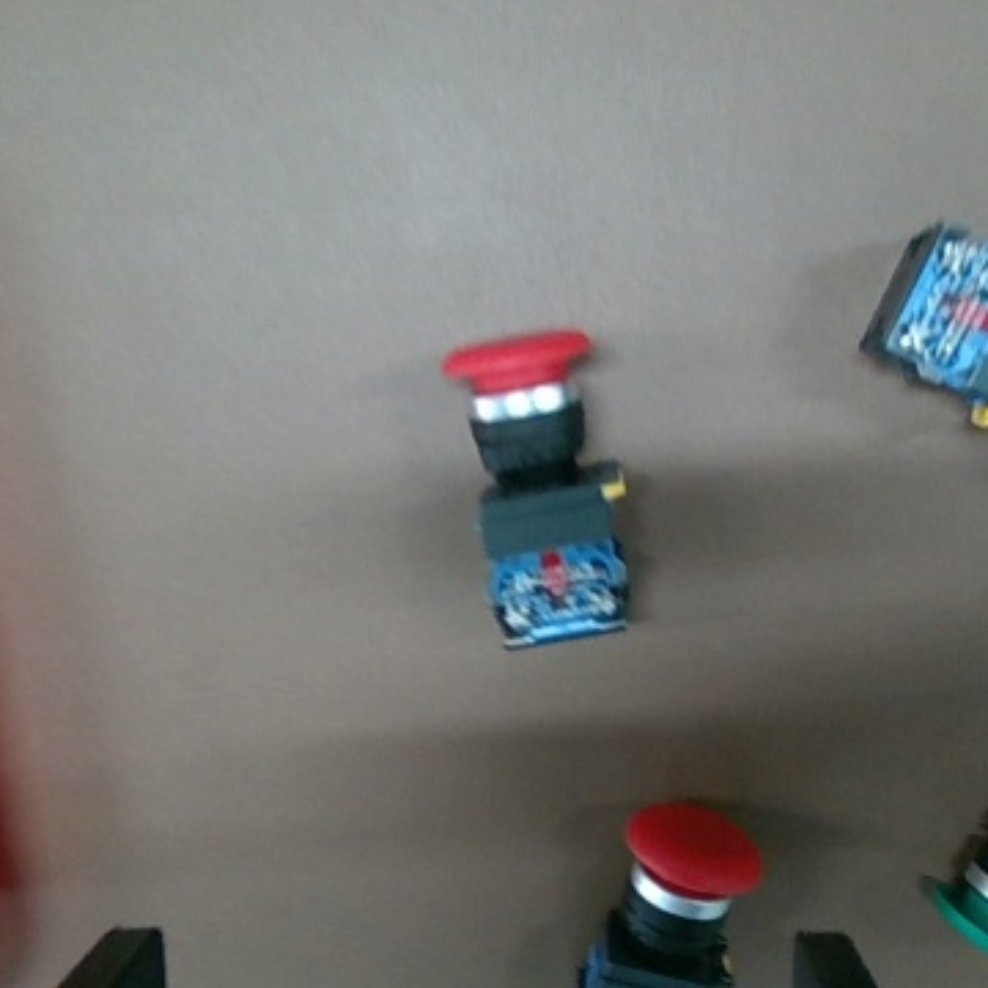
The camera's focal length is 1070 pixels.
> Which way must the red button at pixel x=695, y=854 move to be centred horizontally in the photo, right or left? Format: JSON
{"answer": "left"}
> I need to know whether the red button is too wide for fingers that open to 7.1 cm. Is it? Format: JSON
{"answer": false}
